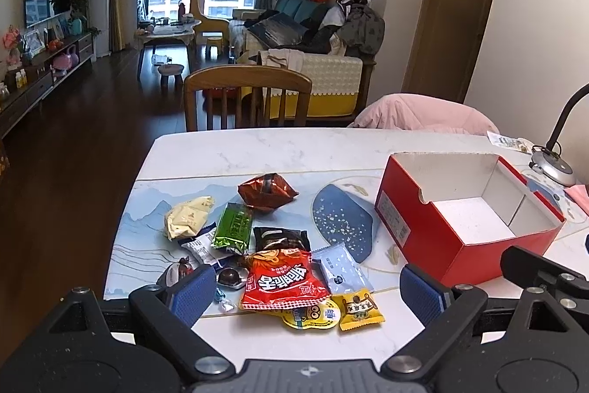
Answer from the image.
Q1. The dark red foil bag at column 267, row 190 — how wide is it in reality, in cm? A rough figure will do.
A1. Best guess: 7 centimetres.

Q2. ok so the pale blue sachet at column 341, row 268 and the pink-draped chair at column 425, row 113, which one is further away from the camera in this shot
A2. My answer is the pink-draped chair.

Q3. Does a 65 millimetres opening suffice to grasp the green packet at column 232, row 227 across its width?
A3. yes

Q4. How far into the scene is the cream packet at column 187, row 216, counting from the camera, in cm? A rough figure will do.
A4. Looks like 42 centimetres.

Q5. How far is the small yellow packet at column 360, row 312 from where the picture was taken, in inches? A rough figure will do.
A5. Close to 15 inches.

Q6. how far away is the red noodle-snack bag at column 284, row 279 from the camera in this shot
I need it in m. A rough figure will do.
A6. Approximately 0.37 metres.

